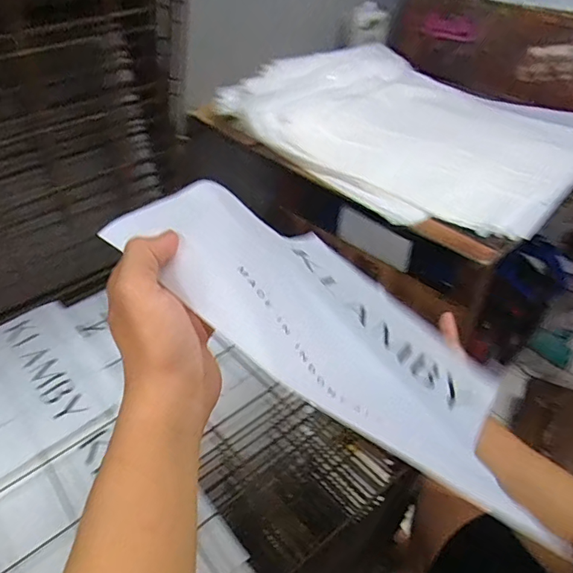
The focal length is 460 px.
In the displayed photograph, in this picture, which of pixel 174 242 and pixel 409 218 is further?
pixel 409 218

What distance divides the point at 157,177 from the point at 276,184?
0.862 feet

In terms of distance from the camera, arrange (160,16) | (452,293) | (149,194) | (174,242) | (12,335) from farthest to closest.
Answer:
1. (452,293)
2. (149,194)
3. (12,335)
4. (160,16)
5. (174,242)

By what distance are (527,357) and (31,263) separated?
135.6 centimetres

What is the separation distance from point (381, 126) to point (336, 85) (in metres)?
0.18

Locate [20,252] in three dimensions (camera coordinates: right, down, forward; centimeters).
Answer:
(-45.2, -5.6, 77.8)

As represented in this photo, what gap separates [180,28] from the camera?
62.5 centimetres

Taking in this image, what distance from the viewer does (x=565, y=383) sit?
143.4 cm

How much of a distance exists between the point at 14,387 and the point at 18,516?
0.21 metres

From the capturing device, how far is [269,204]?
1.13 metres

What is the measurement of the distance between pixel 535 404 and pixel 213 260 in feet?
4.00

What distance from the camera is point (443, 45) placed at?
1.10 m

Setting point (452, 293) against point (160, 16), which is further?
point (452, 293)

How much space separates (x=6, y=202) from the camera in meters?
0.70

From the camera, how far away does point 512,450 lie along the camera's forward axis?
49.2cm

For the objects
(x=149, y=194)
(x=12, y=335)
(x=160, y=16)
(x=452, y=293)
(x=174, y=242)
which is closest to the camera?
(x=174, y=242)

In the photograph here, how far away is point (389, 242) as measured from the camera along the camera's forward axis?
3.277 ft

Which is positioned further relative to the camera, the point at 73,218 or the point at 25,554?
the point at 73,218

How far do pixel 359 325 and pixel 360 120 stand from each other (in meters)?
0.47

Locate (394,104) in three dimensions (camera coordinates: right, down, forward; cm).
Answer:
(20.0, -33.7, 89.9)

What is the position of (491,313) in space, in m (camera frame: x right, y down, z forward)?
(0.534, 0.074, 1.218)

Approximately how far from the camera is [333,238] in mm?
1096

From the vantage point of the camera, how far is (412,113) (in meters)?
0.86
